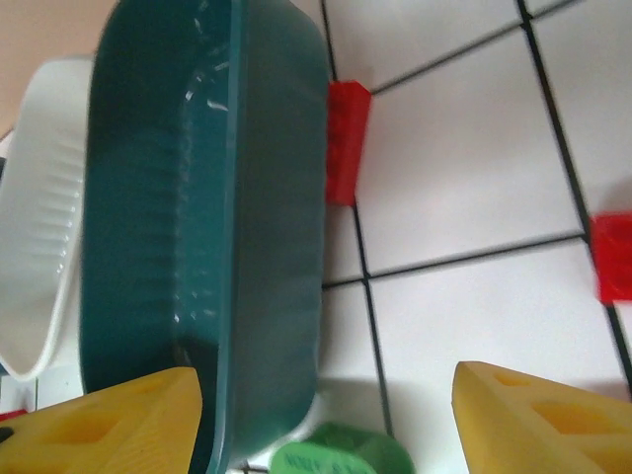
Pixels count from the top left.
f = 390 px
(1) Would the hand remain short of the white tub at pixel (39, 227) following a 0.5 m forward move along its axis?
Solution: nope
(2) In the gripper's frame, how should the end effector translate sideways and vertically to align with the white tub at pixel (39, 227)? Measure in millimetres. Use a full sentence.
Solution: To line the gripper up with the white tub at pixel (39, 227) in its own frame, it should move 300 mm to the left and 100 mm down.
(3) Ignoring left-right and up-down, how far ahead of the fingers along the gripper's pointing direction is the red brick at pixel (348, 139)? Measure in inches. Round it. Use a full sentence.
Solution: The fingertips would come level with the red brick at pixel (348, 139) after a forward move of 6 in.
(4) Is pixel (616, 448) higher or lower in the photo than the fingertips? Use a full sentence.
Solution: Pixel (616, 448) is lower in the photo.
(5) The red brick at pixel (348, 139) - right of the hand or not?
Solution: yep
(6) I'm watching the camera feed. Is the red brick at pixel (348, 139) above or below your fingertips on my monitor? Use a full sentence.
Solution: In the image, the red brick at pixel (348, 139) is above the fingertips.
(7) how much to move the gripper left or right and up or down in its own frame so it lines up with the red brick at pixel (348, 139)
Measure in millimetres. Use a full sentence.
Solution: In the tool frame, pointing the fingers straight at the red brick at pixel (348, 139) calls for a shift of 14 mm to the right and 28 mm up.
